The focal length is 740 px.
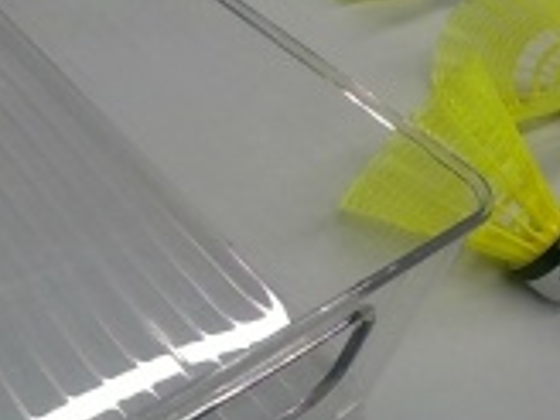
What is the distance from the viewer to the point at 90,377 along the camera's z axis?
19.0cm

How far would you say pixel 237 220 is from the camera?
0.247m

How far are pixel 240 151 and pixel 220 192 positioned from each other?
3.4 centimetres

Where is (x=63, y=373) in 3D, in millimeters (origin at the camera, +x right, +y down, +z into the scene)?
(-57, 43, 189)

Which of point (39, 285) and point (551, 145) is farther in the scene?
point (551, 145)

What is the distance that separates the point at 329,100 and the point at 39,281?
0.097 metres

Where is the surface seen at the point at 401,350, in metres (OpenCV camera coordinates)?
(0.034, 0.041, 0.227)

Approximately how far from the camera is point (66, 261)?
215 mm

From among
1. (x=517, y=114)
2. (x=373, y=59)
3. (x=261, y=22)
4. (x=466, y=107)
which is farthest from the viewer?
(x=373, y=59)

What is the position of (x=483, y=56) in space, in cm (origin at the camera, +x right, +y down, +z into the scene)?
(8.3, -6.4, 32.2)

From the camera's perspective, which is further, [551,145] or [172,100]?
[551,145]

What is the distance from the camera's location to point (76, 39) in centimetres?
27.4

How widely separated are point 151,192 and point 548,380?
13.3 centimetres

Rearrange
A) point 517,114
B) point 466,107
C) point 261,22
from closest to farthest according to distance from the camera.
point 261,22, point 466,107, point 517,114

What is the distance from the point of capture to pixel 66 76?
0.280 m

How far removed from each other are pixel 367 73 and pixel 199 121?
0.121 metres

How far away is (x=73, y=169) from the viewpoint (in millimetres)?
244

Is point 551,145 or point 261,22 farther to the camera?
point 551,145

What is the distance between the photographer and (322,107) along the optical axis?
185 mm

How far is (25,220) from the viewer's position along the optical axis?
22.2 centimetres

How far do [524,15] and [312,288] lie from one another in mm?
153

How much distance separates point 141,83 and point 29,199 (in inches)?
2.27

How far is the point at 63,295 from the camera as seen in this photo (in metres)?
0.206
